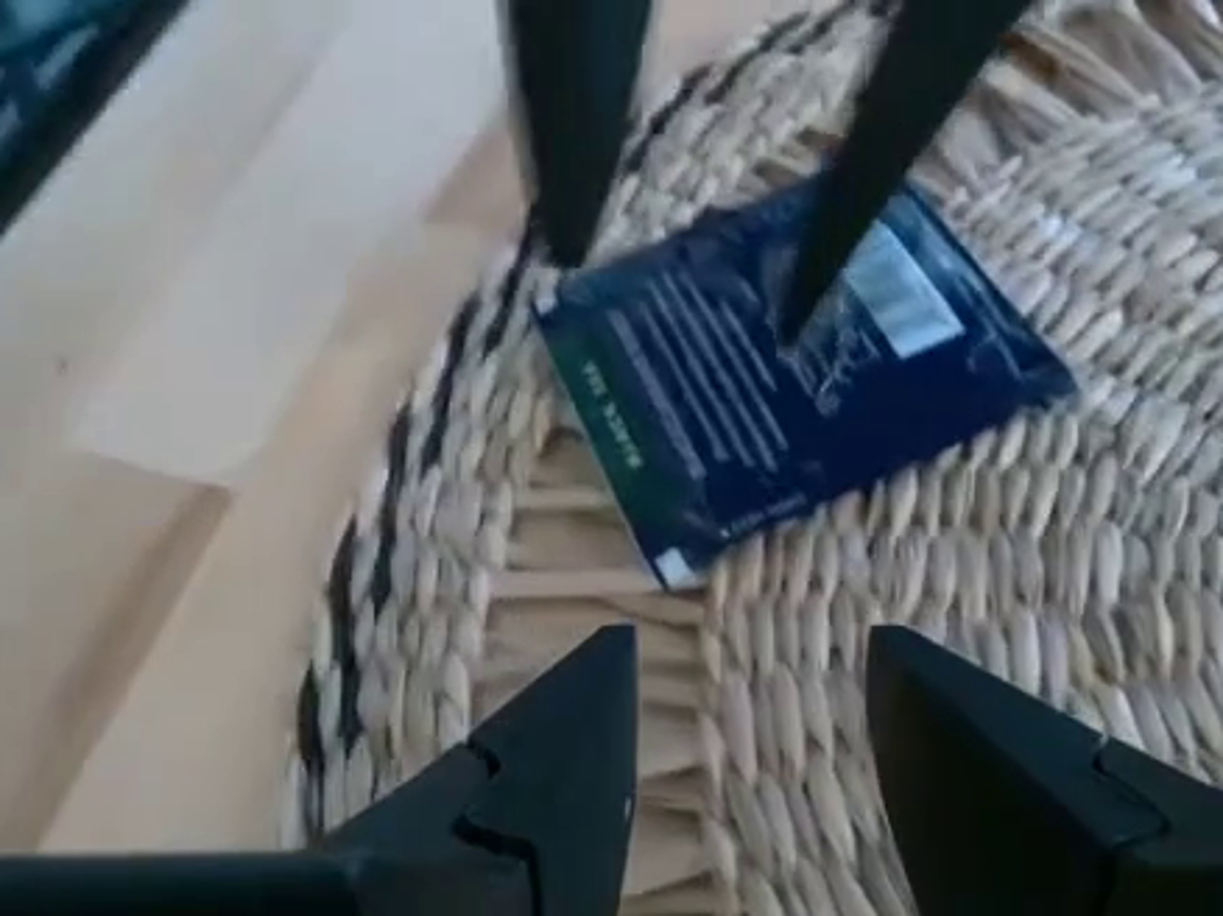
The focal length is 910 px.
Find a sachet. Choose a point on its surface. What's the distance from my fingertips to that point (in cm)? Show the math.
Where the fingertips would meet: at (769, 661), depth ~ 10.9 cm
Sachet: at (791, 364), depth ~ 15.5 cm
Ahead = object depth - fingertip depth = 15.5 - 10.9 = 4.6 cm
Right of the fingertips ~ 0.8 cm
Down from the fingertips ~ -4.3 cm
Straight-line distance = sqrt(ahead**2 + right**2 + down**2) = sqrt(4.6**2 + 0.8**2 + (-4.3)**2) = 6.3 cm
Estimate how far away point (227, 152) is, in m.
0.21
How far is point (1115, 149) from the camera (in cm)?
17.5
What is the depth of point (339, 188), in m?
0.20
